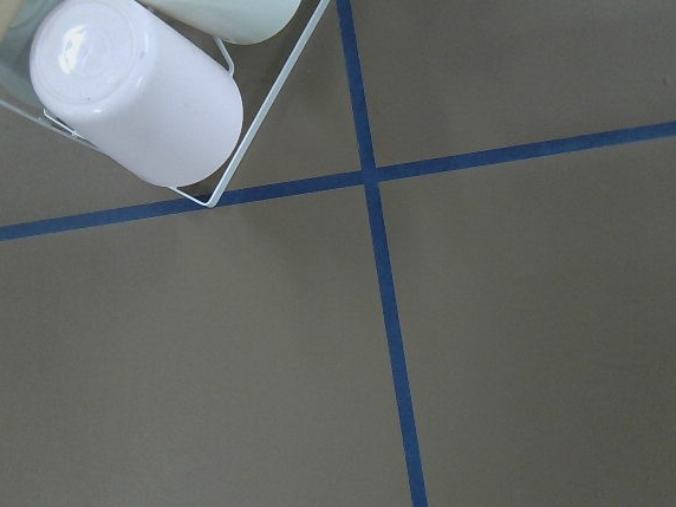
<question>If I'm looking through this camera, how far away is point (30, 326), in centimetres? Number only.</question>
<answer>38.4</answer>
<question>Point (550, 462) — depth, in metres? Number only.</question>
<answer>0.363</answer>
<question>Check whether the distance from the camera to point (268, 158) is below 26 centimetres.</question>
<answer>no</answer>
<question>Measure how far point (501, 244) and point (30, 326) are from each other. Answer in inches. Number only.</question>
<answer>13.0</answer>
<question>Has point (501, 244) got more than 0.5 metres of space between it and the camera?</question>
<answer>no</answer>
